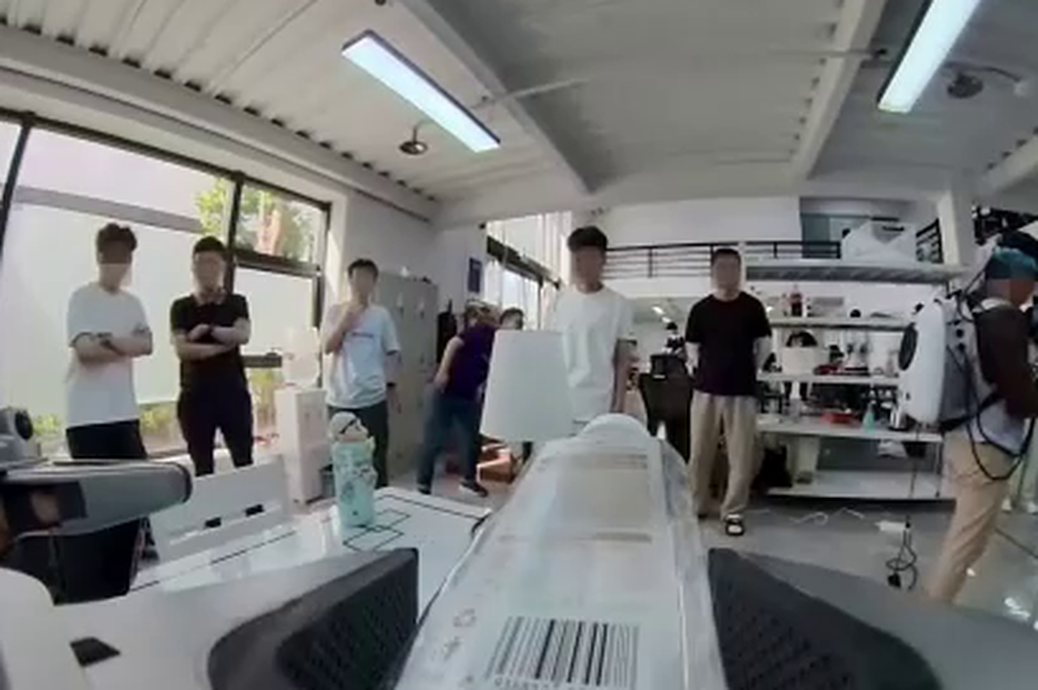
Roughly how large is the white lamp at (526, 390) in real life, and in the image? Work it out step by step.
Real span ≈ 17.5 cm
Opposite edges: (526, 331), (526, 440)
Span in the image = 440 - 331 = 109 px
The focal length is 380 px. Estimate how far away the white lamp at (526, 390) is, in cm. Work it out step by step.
Depth = focal length × real span / span in the image = 380 × 17.5 / 109 = 61.0 cm
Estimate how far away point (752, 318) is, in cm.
225.3
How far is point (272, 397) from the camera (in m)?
2.908
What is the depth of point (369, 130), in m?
2.640
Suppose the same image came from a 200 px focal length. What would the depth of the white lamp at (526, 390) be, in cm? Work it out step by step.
Depth = focal length × real span / span in the image = 200 × 17.5 / 109 = 32.1 cm
